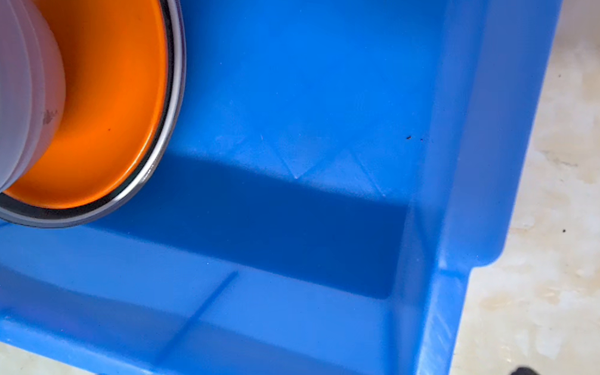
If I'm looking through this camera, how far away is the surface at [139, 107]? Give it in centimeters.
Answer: The depth is 20.6 cm.
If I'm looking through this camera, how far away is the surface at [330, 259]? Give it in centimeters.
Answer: The depth is 24.2 cm.
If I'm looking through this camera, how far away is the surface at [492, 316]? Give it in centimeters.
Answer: The depth is 22.6 cm.
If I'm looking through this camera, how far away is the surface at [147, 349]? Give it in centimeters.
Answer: The depth is 17.3 cm.
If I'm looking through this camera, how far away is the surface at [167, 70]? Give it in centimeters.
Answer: The depth is 19.5 cm.
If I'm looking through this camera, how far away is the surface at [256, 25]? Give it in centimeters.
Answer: The depth is 22.4 cm.
